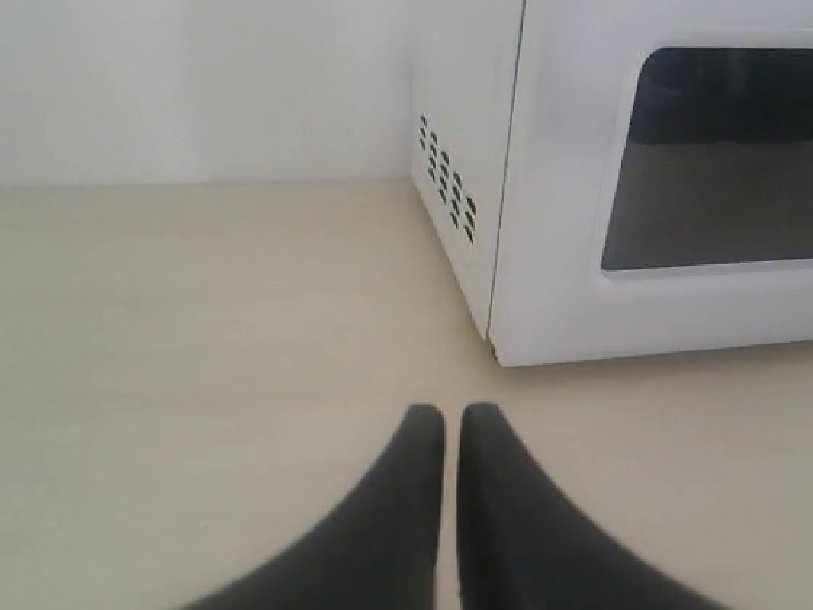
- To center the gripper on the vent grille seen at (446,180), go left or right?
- Going by the photo, left.
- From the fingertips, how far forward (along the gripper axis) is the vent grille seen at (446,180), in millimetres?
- Roughly 414 millimetres ahead of the tips.
